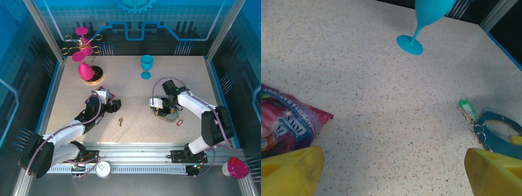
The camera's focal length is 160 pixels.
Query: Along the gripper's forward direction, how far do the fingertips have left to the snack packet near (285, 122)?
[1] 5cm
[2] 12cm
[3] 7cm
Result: 3
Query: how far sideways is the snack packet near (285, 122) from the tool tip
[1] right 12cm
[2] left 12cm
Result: 2
